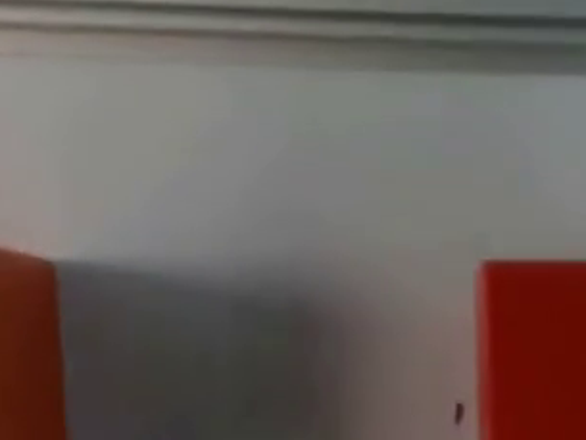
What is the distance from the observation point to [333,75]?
0.244 m

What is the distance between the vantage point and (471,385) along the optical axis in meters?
0.232

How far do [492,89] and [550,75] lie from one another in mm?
12

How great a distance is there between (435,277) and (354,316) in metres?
0.018

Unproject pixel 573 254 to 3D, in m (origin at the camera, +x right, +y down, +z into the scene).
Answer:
(0.056, 0.007, 0.232)

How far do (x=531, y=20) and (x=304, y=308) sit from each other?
7.5cm

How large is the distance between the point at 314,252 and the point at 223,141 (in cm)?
3.0

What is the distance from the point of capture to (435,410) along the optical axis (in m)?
0.232

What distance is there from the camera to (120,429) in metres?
0.241

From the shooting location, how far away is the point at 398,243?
9.35 inches

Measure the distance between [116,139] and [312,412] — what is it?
69mm

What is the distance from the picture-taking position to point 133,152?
0.248 meters

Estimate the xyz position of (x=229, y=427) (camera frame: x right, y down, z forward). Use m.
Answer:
(-0.013, 0.042, 0.238)

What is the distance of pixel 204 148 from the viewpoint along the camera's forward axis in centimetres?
24.6

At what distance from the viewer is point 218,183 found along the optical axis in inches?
9.63

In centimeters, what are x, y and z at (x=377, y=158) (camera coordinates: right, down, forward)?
(1.7, -1.3, 24.0)

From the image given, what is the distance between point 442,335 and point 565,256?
0.097ft

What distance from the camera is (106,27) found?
0.827 feet
